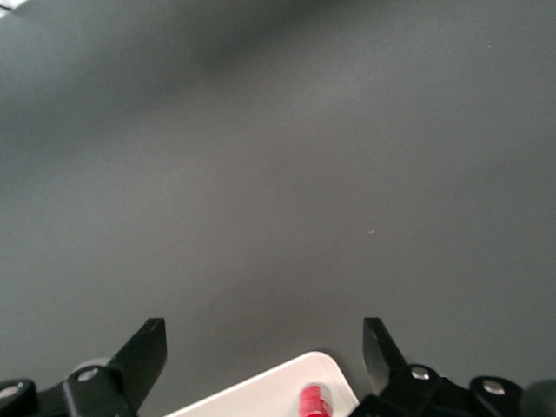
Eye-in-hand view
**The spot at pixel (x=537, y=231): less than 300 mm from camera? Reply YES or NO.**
NO

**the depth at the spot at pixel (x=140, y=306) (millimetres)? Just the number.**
500

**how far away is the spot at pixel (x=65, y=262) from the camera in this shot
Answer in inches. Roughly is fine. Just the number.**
19

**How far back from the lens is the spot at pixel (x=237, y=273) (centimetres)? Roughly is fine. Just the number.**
49

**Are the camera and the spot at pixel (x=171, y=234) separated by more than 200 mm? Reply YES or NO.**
YES

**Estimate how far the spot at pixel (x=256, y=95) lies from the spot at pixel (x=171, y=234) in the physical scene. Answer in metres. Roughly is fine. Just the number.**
0.23

